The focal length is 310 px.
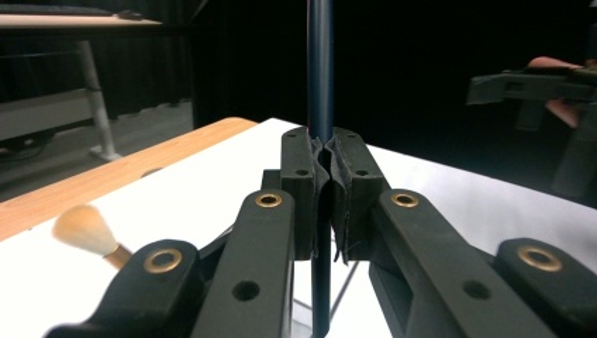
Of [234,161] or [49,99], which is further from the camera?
[49,99]

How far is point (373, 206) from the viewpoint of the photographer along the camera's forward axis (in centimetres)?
7.9

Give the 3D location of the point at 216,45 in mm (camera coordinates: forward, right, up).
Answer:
(1259, -341, 510)

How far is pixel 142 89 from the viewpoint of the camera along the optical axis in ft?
7.227

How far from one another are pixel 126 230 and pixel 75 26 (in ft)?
3.325

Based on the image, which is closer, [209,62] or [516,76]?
[516,76]

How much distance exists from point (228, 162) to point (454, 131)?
1.866ft

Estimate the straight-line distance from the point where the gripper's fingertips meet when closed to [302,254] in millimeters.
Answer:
37

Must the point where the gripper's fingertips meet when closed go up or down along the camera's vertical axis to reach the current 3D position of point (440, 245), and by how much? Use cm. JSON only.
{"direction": "down", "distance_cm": 2.0}

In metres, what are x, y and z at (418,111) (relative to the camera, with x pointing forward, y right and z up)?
(0.770, 0.304, 0.144)

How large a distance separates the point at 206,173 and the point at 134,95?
6.984 ft

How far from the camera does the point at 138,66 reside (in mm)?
2112

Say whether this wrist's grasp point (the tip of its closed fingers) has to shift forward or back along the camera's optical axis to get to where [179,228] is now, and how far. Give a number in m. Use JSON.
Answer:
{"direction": "forward", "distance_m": 0.190}

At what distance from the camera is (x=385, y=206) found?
0.073 m

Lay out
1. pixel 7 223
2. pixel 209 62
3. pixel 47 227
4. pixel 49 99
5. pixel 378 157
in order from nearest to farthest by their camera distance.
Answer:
pixel 47 227, pixel 7 223, pixel 378 157, pixel 209 62, pixel 49 99

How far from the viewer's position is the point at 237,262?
0.184ft

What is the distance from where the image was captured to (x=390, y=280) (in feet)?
0.246

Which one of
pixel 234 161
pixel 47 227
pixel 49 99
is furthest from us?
pixel 49 99

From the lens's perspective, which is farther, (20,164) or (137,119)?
(137,119)

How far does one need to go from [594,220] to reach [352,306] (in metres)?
0.354

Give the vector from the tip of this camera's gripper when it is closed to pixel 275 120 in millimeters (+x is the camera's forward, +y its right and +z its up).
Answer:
(491, -50, 91)

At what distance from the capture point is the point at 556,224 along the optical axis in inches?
14.15

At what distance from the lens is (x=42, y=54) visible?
59.49 inches

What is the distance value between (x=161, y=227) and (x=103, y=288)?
0.075m

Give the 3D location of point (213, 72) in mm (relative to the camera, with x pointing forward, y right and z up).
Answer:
(1313, -367, 416)

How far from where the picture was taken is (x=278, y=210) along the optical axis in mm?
71

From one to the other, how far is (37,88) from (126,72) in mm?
580
